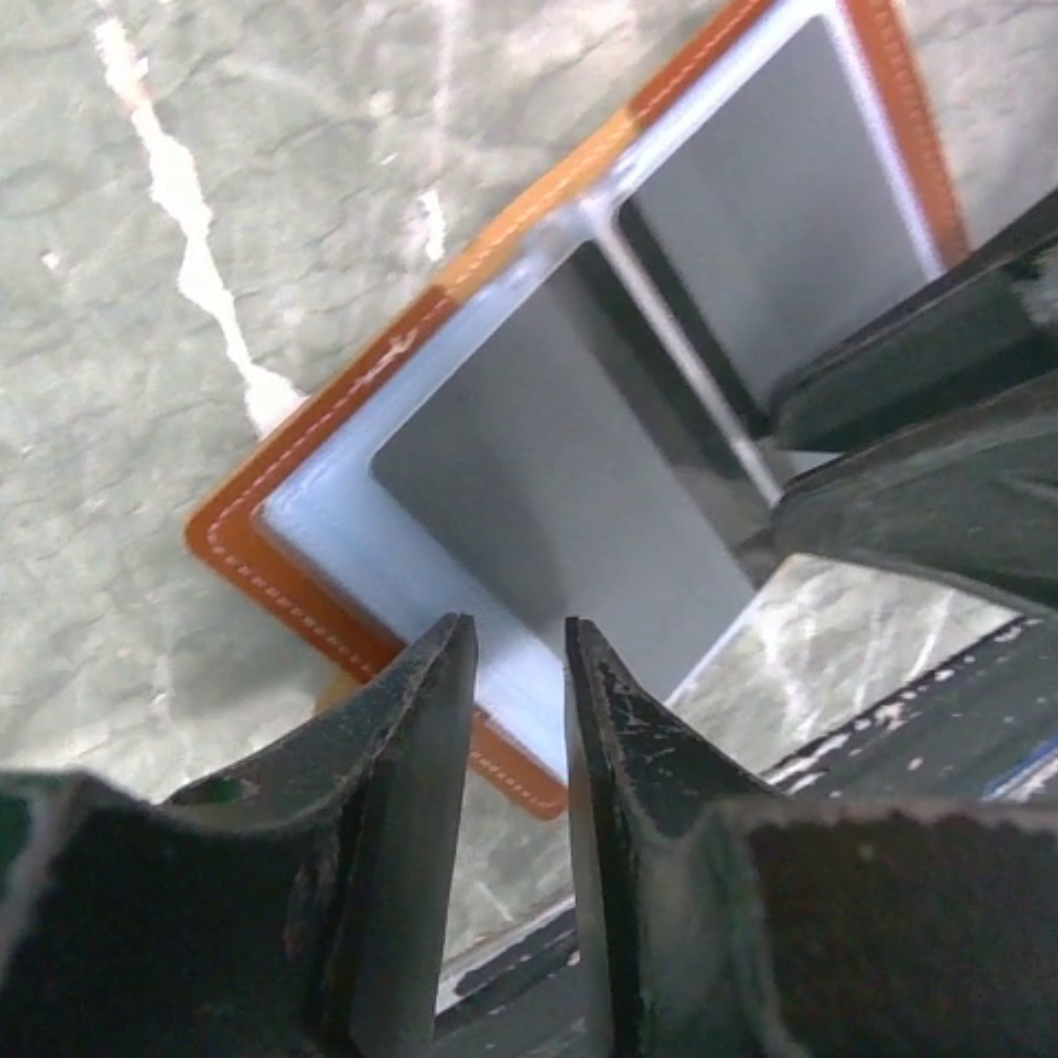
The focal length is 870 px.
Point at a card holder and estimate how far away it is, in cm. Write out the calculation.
Pixel: (609, 497)
Edge pixels: (359, 680), (922, 97)
Size in the image = sqrt((922 - 359)^2 + (680 - 97)^2) = 810 px
Physical size: about 15.6 cm
Distance from the camera = focal length * physical size / size in the image = 870 * 15.6 / 810 = 16.8 cm
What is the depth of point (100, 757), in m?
0.145
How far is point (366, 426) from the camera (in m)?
0.136
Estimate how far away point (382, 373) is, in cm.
13.9
